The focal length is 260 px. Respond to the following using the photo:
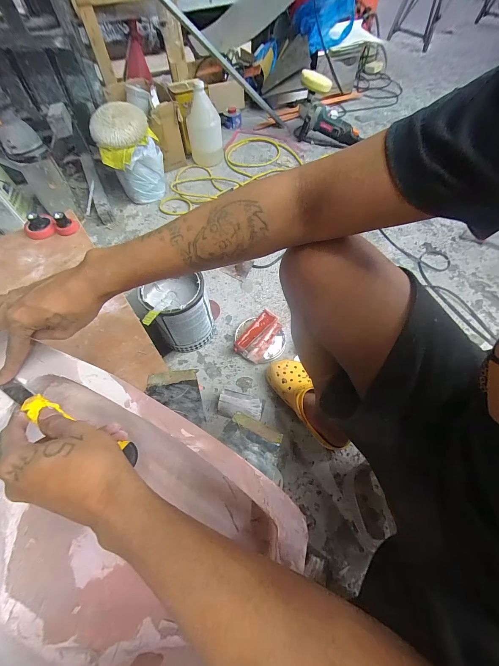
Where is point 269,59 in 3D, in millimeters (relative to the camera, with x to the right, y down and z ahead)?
(102, -1389, 1300)

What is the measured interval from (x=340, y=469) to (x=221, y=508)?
0.412 meters

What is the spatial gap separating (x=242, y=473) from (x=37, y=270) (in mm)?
614

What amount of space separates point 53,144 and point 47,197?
365 mm

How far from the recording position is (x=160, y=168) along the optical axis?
1013 mm

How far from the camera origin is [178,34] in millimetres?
1004

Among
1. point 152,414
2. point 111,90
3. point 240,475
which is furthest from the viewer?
point 111,90

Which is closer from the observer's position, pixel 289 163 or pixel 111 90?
pixel 111 90

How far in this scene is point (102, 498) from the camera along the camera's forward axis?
0.619 feet

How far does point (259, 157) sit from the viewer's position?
1.279 m

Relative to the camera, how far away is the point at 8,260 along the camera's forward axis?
56.8 centimetres

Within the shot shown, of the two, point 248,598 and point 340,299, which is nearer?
point 248,598

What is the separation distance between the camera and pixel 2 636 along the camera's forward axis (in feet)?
0.817

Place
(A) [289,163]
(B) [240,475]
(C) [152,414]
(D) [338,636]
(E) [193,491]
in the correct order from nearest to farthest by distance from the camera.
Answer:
(D) [338,636] < (B) [240,475] < (C) [152,414] < (E) [193,491] < (A) [289,163]

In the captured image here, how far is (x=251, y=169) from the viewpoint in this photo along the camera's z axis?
1.187 meters

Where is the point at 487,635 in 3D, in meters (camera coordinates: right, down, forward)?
(0.209, 0.266, 0.225)

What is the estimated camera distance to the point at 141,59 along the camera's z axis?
1.350 metres

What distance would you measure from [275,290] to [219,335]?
9.89 inches

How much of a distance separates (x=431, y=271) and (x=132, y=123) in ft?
3.867

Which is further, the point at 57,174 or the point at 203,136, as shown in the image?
the point at 203,136

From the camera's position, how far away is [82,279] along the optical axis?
0.901 ft

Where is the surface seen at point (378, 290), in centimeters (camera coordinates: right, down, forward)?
(14.4, -4.8, 28.7)

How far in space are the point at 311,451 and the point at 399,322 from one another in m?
0.455
